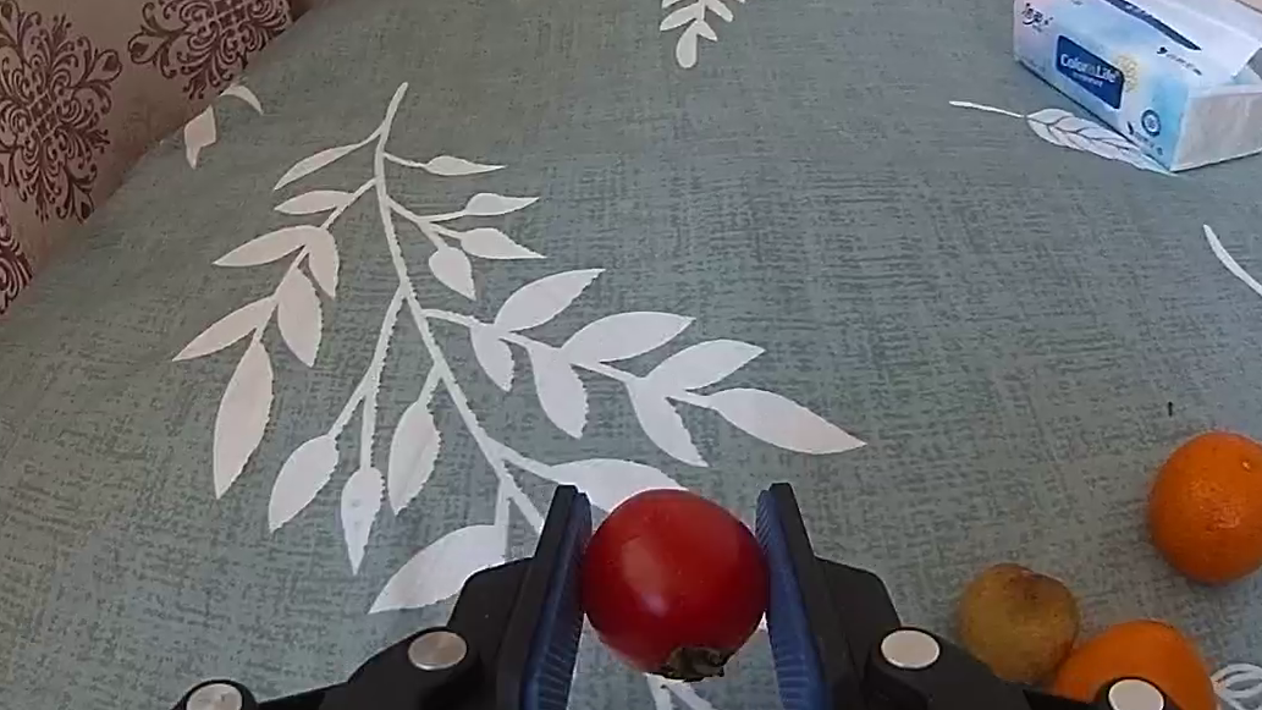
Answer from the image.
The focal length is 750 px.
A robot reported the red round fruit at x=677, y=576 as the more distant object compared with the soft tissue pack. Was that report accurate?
no
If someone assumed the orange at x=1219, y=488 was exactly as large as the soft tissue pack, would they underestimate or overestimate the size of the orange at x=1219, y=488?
overestimate
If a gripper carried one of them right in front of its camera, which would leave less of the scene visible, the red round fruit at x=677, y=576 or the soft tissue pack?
the soft tissue pack
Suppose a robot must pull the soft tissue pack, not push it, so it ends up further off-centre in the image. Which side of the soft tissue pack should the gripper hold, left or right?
right
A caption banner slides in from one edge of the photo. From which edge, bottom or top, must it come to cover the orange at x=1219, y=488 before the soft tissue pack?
bottom
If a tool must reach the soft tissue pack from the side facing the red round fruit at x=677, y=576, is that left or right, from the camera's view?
left
